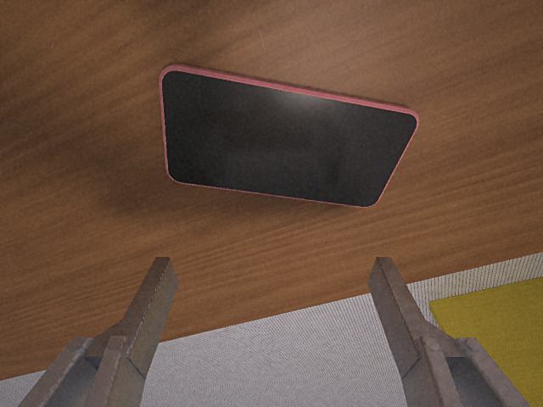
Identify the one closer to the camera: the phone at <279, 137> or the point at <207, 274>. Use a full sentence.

Between the phone at <279, 137> and the point at <207, 274>, the lens is nearest to the phone at <279, 137>.

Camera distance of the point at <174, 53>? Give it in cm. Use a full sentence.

In camera coordinates, the point at <174, 53> has a depth of 12.7 centimeters.

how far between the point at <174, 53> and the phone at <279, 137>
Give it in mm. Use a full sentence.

distance from the point at <174, 53> to the phone at <279, 137> is roughly 68 millimeters

